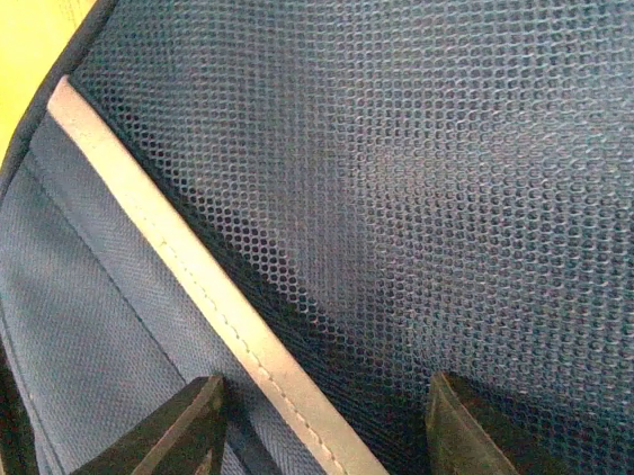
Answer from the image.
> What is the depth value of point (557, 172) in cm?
8.6 centimetres
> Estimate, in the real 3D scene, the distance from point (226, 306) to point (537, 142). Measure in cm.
7.3 centimetres
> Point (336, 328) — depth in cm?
10.6 centimetres
